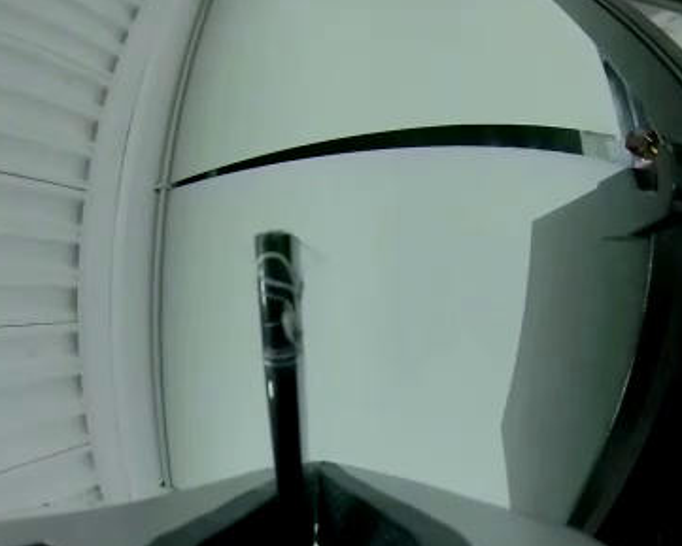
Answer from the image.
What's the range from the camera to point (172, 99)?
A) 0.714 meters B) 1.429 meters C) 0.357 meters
B

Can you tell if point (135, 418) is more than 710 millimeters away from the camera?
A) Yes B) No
A

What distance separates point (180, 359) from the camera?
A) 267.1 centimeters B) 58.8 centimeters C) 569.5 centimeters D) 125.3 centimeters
D

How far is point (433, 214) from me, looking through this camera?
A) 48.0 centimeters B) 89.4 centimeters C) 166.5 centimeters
B

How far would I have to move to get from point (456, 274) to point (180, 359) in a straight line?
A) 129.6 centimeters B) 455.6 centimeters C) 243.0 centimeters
A

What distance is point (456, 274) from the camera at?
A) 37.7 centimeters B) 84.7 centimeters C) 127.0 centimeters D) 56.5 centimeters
B

